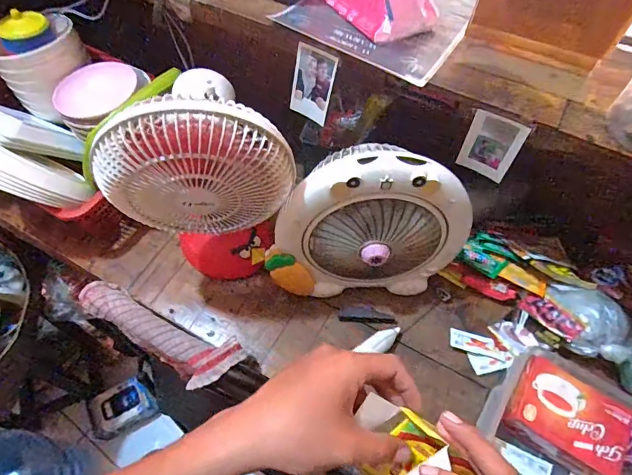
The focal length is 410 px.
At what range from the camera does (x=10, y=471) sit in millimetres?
1008

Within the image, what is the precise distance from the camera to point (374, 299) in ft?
2.156

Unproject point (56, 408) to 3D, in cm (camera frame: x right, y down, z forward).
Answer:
(-86.5, 56.9, 136.2)

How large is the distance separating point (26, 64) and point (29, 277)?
1.761ft

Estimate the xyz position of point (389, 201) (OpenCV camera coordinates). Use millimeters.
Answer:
(87, -43, 483)

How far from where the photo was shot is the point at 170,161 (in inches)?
15.81

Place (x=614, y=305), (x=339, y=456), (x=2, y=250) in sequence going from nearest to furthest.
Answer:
(x=339, y=456), (x=614, y=305), (x=2, y=250)

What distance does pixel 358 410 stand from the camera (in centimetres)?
31.2

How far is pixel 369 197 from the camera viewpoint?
474 millimetres

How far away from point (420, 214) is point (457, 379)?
0.884 feet

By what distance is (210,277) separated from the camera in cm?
67.0

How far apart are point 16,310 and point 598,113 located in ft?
3.706

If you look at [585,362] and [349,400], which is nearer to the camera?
[349,400]

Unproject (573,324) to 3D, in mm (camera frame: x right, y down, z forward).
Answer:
(363, 122, 576)

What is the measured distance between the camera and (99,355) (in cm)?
145.0

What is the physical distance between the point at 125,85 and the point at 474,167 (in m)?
0.567

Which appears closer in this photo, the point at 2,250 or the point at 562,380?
the point at 562,380

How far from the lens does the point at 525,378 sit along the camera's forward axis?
0.510m

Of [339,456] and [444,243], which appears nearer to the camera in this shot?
[339,456]

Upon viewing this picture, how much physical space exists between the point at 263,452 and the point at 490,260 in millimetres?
494

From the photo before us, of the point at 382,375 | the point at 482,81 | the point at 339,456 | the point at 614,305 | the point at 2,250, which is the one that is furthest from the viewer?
the point at 2,250

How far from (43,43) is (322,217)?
1.998 ft

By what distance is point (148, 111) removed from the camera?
376mm
